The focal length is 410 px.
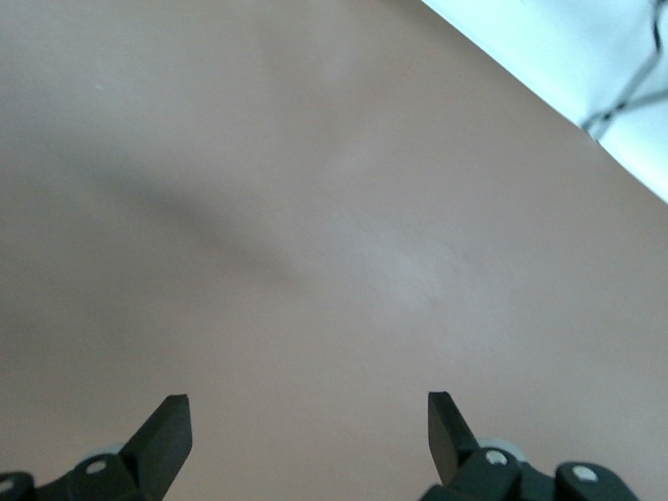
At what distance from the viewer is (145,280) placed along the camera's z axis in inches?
17.92

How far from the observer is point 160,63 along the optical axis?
434 millimetres

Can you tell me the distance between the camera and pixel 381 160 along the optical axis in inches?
18.33

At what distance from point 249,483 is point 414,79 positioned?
0.519 metres

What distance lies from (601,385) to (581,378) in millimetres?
30

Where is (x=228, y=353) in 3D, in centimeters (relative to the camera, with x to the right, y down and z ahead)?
(-12.7, 11.8, 47.1)

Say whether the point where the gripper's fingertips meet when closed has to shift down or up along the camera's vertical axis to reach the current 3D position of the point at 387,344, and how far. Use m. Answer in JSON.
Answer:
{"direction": "down", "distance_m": 0.052}

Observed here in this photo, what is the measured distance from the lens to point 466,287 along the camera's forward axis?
0.489m

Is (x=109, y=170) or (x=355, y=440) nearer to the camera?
(x=109, y=170)

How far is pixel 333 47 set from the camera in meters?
0.449

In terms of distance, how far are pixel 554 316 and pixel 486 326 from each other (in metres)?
0.089

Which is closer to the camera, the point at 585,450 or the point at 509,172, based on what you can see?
the point at 509,172

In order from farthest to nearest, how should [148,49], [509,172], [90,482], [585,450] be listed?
[585,450] > [509,172] > [148,49] > [90,482]

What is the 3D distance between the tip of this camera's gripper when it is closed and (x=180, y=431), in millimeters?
50

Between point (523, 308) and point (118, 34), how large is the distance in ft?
1.833

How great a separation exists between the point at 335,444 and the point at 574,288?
35.4 centimetres

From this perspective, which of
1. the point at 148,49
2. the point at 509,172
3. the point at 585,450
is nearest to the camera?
the point at 148,49

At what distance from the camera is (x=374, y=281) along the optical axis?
478mm

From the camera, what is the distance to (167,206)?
450mm

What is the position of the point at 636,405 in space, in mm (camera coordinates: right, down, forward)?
(393, 201, 525)

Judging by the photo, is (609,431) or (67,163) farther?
(609,431)

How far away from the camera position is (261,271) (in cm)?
46.6

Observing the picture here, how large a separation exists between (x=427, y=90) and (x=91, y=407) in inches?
21.00

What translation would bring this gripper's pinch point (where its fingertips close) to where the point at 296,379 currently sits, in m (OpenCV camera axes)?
(-0.037, 0.092, 0.318)

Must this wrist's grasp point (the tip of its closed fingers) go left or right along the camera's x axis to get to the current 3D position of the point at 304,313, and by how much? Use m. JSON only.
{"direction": "left", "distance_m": 0.027}

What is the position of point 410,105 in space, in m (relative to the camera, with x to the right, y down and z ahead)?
(0.085, -0.168, 0.462)

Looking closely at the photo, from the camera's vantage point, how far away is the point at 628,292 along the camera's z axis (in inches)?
20.03
